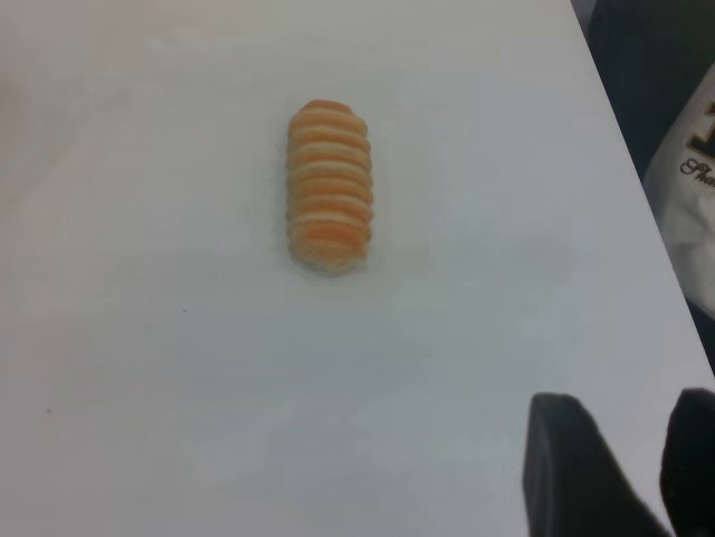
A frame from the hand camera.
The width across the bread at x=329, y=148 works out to 0.059 m.
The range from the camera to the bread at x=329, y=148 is 0.494 m.
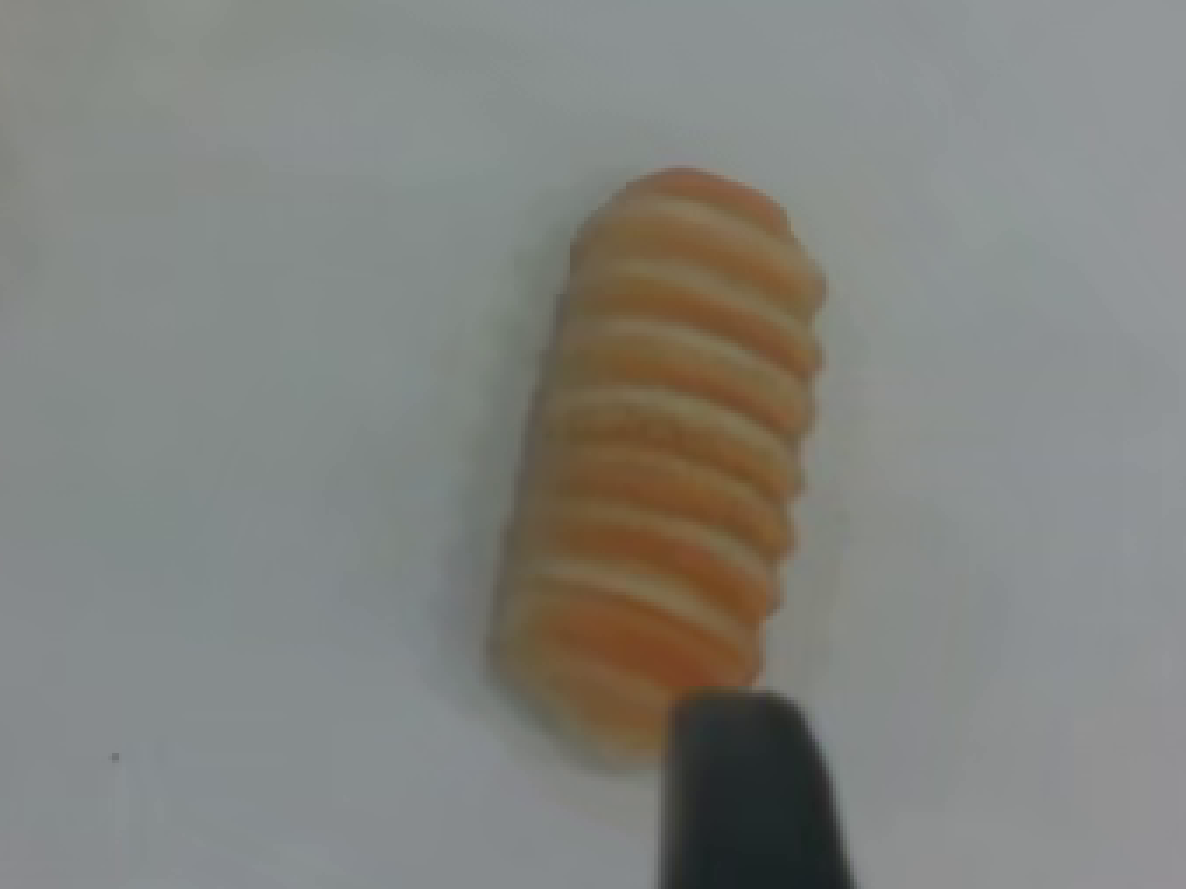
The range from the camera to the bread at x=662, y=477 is 0.455 m.
